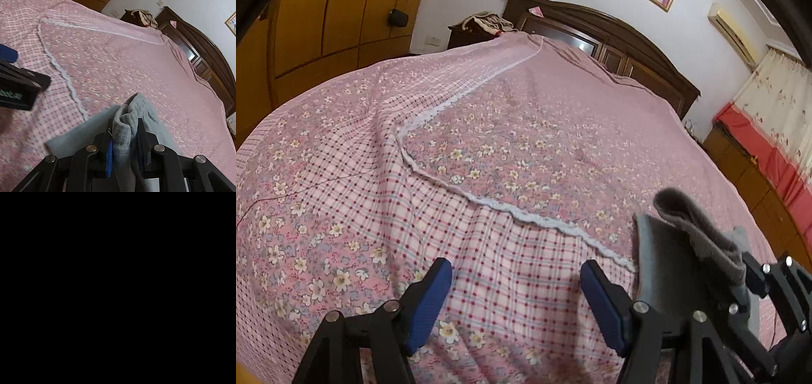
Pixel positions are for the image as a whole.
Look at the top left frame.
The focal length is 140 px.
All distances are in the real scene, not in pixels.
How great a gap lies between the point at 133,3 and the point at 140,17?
753 mm

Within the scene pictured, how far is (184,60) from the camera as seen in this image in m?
1.586

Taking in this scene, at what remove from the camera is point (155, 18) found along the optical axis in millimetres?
1981

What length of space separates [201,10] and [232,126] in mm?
2144

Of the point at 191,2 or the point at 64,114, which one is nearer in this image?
the point at 64,114

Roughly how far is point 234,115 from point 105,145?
2703 mm

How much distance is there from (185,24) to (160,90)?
193.0cm

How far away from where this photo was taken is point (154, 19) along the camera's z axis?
199.6cm

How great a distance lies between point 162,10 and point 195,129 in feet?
7.150

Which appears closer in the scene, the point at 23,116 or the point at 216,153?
the point at 23,116

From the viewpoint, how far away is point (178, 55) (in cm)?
155.2

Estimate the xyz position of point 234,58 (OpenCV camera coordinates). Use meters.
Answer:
(1.908, -0.576, 1.566)

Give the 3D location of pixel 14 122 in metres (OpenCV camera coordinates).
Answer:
(-0.125, 0.034, 0.126)

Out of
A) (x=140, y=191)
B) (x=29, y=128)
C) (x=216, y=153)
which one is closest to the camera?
(x=140, y=191)

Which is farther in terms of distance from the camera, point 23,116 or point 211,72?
point 211,72

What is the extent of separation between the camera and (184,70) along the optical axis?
1412mm

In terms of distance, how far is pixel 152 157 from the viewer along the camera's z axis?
0.075 metres

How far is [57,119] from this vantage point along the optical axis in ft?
0.568

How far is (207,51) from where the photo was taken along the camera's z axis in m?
1.748

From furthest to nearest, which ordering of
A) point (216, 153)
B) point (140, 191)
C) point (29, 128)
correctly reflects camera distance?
point (216, 153) > point (29, 128) > point (140, 191)

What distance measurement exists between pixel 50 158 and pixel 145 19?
2079 mm

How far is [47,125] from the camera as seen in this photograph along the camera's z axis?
0.157 meters

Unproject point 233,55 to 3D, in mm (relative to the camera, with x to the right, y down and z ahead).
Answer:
(1890, -630, 1560)
